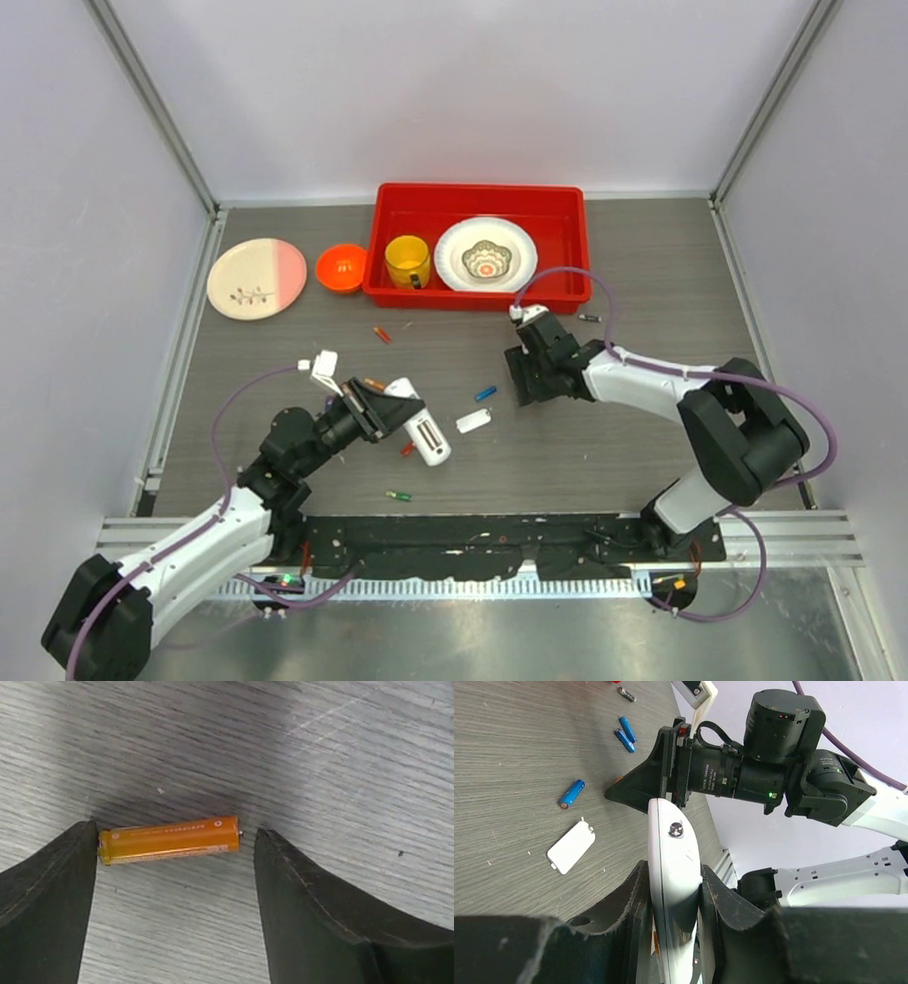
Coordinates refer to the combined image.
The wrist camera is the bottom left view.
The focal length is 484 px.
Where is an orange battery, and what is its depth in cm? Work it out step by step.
Position in the image: (169, 839)
Edges: (99, 848), (241, 832)
Apparent span = sqrt((241 - 99)**2 + (848 - 832)**2) = 143 px
True span ~ 4.3 cm
Depth = focal length * true span / apparent span = 484 * 4.3 / 143 = 14.6 cm
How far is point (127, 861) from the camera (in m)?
0.148
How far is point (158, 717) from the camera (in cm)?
13.8
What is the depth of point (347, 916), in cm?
7.9
